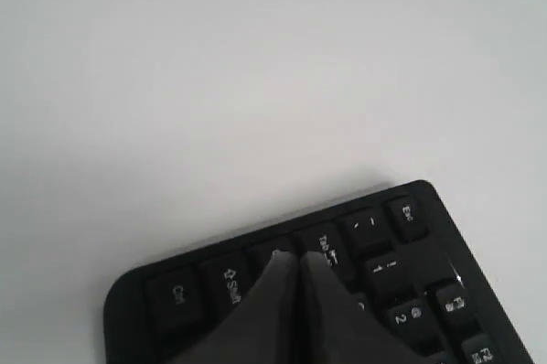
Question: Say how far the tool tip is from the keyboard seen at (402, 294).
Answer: Close to 6.4 cm.

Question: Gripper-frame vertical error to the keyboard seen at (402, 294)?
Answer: It's 2.4 cm down in the gripper's frame.

